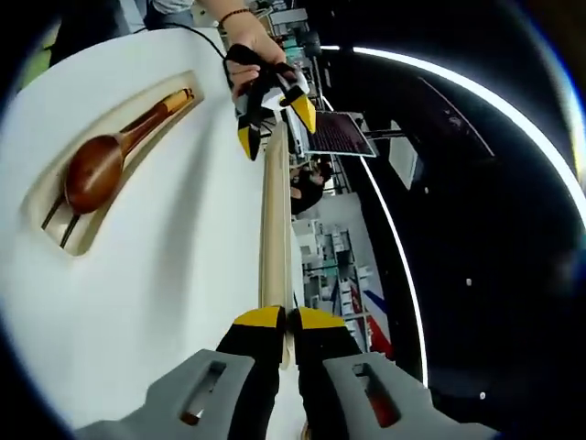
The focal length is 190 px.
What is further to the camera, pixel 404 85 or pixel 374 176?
pixel 374 176

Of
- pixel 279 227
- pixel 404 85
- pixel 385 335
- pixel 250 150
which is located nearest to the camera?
pixel 279 227

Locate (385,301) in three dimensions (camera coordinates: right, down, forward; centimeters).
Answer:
(245.2, 208.8, 423.0)

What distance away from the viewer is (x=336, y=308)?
434.0 centimetres

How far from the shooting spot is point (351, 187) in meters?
5.502

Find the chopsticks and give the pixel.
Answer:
[70,230]

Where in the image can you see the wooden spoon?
(96, 167)

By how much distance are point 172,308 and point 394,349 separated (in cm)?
534.5

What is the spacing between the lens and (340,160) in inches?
226.61

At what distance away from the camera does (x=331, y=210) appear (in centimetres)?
549.0

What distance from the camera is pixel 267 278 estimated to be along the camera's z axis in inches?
5.22

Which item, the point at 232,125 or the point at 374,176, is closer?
the point at 232,125

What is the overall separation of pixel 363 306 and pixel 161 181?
5.061 meters

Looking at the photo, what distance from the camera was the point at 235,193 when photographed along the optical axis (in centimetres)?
33.2

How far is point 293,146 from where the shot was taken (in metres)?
0.562

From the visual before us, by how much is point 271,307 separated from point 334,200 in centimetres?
567.1

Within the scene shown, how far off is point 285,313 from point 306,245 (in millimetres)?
3532

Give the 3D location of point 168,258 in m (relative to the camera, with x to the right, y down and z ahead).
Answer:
(-0.112, 0.035, 0.149)

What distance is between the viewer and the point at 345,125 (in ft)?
2.293
